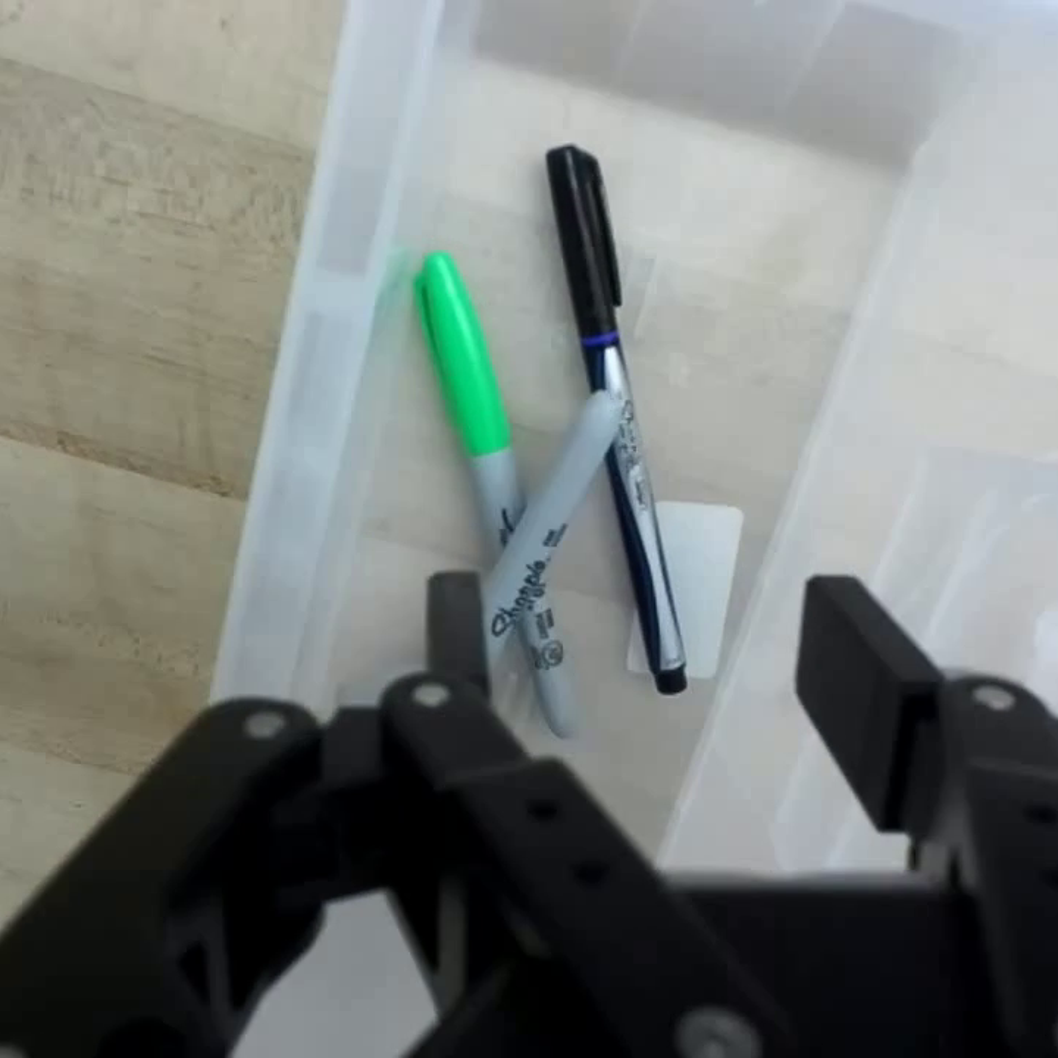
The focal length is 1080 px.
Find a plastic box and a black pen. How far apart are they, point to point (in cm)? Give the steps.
Plastic box: at (983, 210), depth: about 26.9 cm
Black pen: at (579, 200), depth: about 25.6 cm
Offset in the image plane: about 10.2 cm
Depth offset = 26.9 - 25.6 = 1.3 cm
Distance = sqrt(offset in the image plane^2 + depth offset^2) = sqrt(10.2^2 + 1.3^2) = 10.3 cm
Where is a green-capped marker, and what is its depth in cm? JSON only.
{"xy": [448, 318], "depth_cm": 26.0}
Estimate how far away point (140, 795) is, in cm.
10.4
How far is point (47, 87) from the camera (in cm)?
26.1
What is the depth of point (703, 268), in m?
0.272
